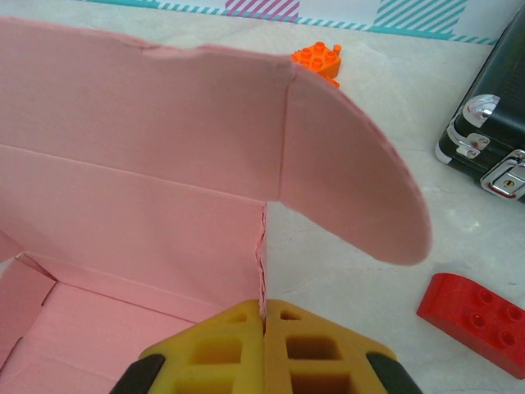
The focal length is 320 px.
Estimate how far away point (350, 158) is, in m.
0.067
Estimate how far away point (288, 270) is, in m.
0.220
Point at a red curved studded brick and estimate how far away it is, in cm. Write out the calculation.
Position in the image: (472, 320)
Opposite edges: (467, 346), (498, 296)
Span in pixels = √((498 - 467)² + (346 - 296)²) = 59 px
True span ≈ 3.5 cm
Depth = focal length · true span / span in pixels = 320 · 3.5 / 59 = 19.0 cm
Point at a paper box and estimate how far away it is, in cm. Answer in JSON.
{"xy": [139, 163], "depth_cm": 8.9}
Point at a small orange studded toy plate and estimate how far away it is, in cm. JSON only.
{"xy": [321, 60], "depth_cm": 29.2}
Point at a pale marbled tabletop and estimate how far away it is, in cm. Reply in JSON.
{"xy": [344, 271], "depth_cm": 21.9}
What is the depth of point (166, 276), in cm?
14.7
